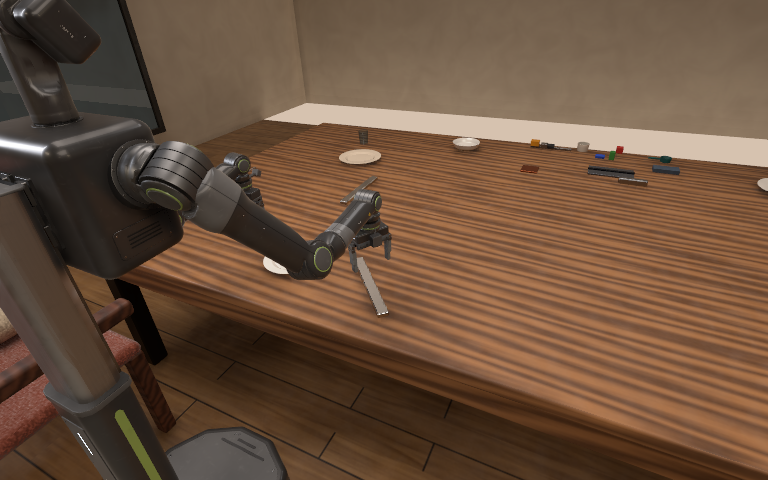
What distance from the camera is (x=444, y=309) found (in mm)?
1319

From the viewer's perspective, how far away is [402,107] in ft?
21.453

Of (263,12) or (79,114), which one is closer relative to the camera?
(79,114)

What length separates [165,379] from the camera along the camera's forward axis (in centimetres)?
207.5

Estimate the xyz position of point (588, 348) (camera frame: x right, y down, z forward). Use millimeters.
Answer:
(573, 304, 1155)

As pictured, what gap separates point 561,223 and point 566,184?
0.437 meters

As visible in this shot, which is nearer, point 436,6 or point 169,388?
point 169,388

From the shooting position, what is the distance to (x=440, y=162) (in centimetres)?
244.2

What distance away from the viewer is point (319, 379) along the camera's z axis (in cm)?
203.7

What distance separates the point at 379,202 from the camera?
3.851 ft

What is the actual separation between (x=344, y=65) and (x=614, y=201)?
565.8 cm

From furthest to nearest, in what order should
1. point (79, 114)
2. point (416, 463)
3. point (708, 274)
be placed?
point (416, 463) > point (708, 274) > point (79, 114)

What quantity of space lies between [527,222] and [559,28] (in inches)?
176.52

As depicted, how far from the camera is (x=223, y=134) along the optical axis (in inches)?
227.27

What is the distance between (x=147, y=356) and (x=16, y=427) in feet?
2.803

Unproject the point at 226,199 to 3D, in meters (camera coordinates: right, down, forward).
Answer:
(-0.288, -0.074, 0.755)

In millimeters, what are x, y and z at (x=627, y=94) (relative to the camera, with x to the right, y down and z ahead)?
(3036, -1814, 5141)

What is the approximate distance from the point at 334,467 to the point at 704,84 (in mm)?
5681

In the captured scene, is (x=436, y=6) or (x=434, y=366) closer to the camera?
(x=434, y=366)

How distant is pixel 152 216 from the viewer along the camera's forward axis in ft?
2.647

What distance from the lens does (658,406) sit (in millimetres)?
990

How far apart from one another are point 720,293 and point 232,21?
19.969ft

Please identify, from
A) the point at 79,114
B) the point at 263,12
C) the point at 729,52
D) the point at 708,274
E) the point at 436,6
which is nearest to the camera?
the point at 79,114
